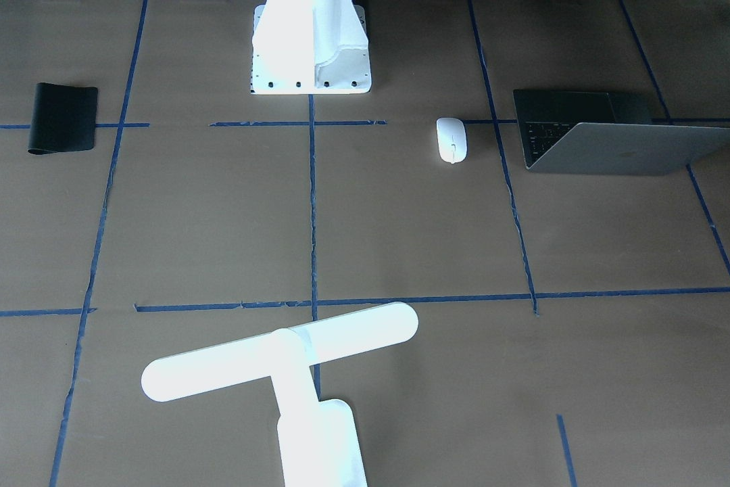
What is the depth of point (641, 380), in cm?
80.8
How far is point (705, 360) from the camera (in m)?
0.820
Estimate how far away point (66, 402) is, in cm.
75.2
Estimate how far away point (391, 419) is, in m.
0.758
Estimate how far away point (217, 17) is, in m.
1.120
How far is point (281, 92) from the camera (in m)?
1.019
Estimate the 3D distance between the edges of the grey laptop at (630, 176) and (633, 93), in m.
0.231
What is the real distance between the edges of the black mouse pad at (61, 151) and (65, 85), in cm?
15.9
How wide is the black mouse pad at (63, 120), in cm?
13.1
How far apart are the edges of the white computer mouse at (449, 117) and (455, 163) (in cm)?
10.6
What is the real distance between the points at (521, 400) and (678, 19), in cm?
107.8
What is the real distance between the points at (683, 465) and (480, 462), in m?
0.328
